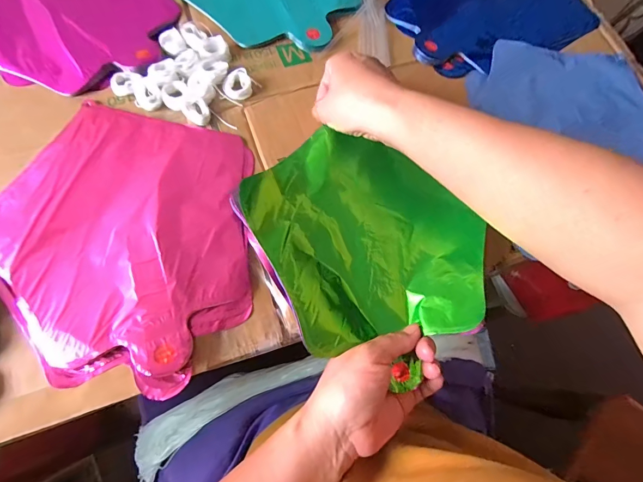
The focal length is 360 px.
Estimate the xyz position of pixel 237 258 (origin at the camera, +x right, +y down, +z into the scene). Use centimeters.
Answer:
(-7.5, 1.6, 31.8)

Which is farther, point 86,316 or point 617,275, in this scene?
point 86,316

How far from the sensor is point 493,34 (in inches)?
16.77

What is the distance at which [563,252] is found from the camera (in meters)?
0.225

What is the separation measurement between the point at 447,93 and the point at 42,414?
47.8cm

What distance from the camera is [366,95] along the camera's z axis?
27.7cm

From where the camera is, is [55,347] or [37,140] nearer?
[55,347]

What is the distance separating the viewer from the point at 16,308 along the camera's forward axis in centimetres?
28.9

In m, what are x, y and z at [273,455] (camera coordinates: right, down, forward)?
(-0.034, 0.150, 0.250)

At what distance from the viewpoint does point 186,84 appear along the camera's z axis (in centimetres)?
37.0

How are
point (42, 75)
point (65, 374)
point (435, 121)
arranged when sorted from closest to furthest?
point (435, 121), point (65, 374), point (42, 75)

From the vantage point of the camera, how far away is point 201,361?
289mm

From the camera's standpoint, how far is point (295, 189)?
33.3cm

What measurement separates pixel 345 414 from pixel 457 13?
18.27 inches

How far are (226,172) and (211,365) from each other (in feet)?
0.578

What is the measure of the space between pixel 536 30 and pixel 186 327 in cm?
50.8

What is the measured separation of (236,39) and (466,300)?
1.205 ft

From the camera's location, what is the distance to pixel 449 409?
16.40 inches

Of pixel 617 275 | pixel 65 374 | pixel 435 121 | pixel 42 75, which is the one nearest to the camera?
pixel 617 275

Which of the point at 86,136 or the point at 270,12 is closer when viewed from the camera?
the point at 86,136

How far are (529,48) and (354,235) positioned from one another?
318 mm

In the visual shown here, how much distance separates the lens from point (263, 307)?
1.025ft

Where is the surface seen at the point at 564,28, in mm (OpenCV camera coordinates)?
(298, -262, 444)
